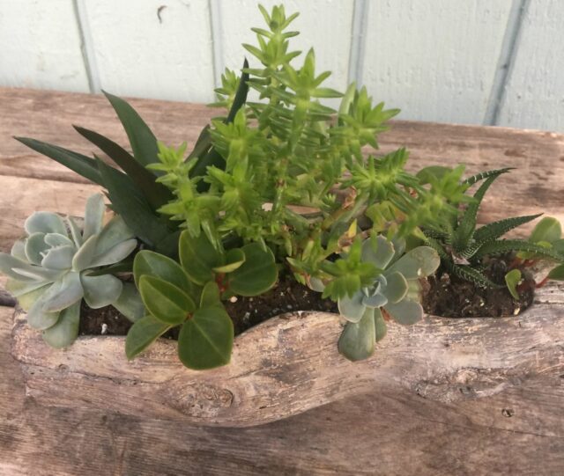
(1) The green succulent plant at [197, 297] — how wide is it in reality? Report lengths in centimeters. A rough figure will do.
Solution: 11 cm
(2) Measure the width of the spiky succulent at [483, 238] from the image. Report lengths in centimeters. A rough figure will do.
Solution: 8 cm
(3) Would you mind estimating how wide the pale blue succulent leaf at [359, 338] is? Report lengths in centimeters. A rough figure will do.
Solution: 2 cm
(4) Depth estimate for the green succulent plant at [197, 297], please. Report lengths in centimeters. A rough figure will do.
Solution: 61 cm
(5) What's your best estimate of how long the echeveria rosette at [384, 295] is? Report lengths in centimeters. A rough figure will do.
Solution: 9 cm
